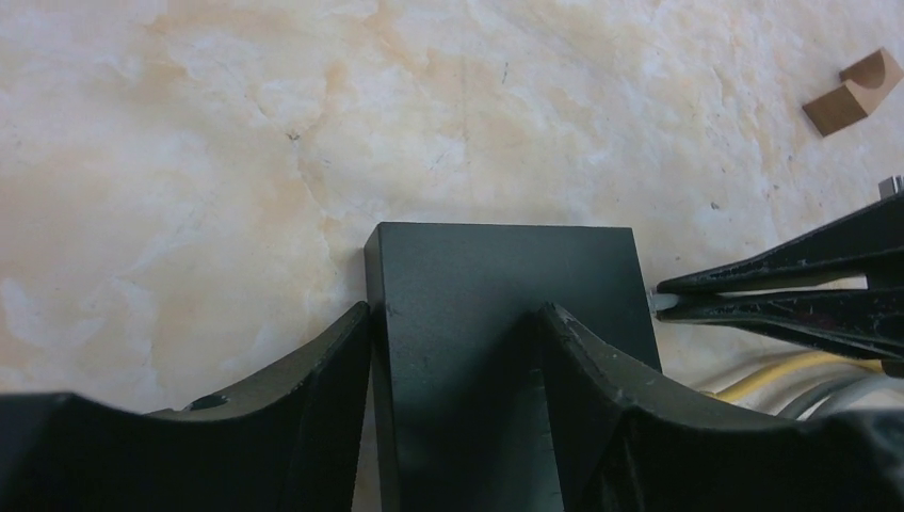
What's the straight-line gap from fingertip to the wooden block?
approximately 34.6 centimetres
